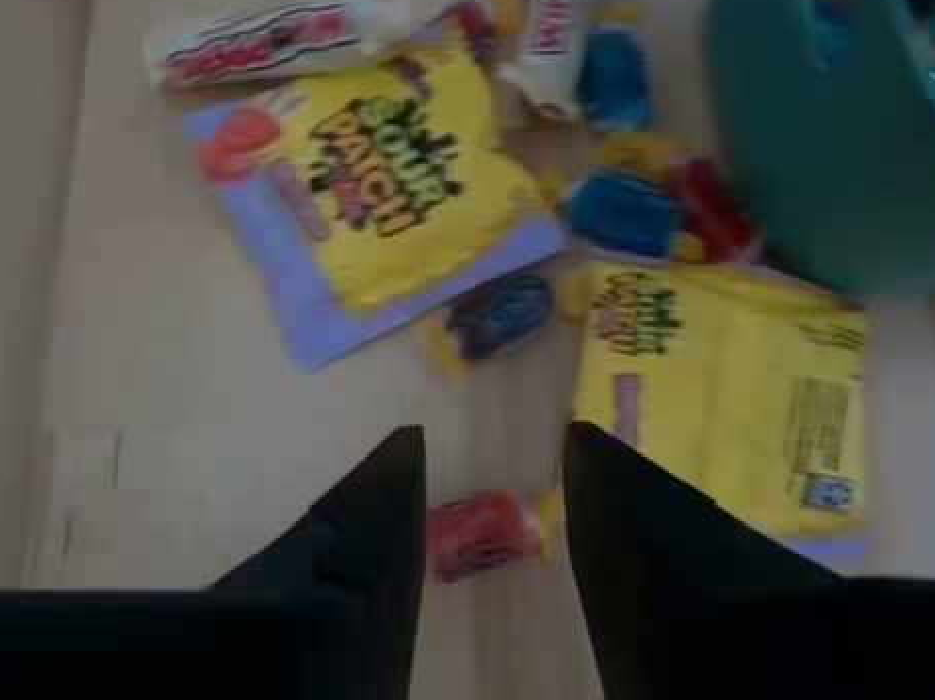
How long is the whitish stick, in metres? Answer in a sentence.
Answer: Physically, the whitish stick is about 0.076 m in length.
